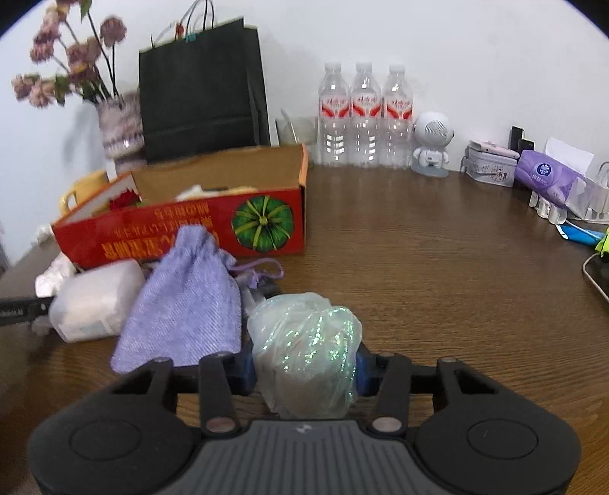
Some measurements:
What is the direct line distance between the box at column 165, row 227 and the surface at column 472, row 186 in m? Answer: About 0.521 m
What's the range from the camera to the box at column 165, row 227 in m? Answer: About 0.255 m
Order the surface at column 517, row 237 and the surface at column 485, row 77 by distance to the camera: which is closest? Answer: The surface at column 517, row 237
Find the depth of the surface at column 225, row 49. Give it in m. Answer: About 0.370 m
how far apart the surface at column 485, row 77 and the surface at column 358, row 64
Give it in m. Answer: About 0.290 m
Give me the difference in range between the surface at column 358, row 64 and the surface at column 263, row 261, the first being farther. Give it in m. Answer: About 0.160 m
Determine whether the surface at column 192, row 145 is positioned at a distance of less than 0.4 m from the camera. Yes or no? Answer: No
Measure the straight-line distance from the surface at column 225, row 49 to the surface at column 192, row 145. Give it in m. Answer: About 0.202 m
